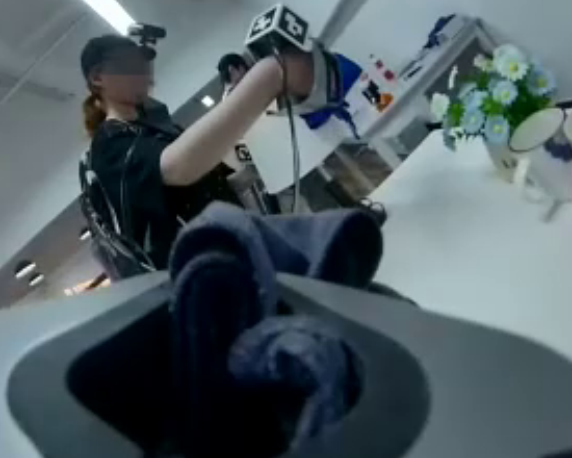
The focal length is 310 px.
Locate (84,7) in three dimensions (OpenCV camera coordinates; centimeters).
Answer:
(-217.7, -229.5, 233.8)

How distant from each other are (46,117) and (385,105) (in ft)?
15.164

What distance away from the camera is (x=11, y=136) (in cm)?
329.8

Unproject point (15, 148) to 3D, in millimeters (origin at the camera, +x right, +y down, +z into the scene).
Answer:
(-3976, -906, 3506)

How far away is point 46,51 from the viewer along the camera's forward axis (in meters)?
2.286

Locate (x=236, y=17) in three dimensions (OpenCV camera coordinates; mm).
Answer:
(-602, -2836, 3564)

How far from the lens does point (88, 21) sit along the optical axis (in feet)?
8.223

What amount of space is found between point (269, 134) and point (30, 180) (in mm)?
4845

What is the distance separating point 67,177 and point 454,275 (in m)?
4.763

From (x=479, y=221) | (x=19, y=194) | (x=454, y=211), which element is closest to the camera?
(x=479, y=221)

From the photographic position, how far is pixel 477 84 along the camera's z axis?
1.317ft

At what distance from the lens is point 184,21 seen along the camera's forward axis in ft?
11.438

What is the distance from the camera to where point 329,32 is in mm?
2832

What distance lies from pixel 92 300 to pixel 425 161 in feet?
2.654

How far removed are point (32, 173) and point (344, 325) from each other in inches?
206.08

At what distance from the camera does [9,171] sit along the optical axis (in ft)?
11.775

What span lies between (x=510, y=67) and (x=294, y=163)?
37.7 cm

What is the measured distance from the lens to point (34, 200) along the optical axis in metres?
3.731

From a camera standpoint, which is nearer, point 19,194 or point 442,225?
point 442,225

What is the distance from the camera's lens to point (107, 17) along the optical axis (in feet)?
6.994

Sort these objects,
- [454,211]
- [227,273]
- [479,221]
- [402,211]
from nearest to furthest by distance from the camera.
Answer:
[227,273] < [479,221] < [454,211] < [402,211]

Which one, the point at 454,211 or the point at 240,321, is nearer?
the point at 240,321

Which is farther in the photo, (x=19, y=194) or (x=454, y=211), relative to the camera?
(x=19, y=194)
